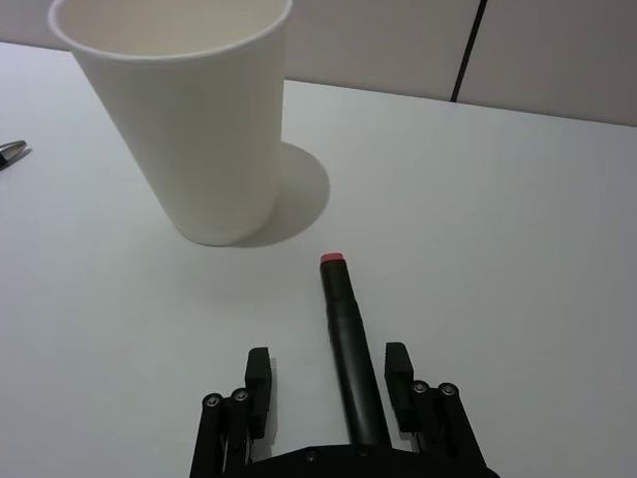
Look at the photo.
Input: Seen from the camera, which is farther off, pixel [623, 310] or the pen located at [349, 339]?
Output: Pixel [623, 310].
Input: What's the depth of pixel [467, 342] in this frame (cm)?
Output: 20.3 cm.
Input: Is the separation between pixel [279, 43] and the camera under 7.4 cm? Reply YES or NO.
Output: NO.
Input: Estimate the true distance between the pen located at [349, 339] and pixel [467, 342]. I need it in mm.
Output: 65 mm.
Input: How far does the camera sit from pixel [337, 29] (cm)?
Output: 30.8 cm.
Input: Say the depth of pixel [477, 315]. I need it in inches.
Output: 8.3 in.
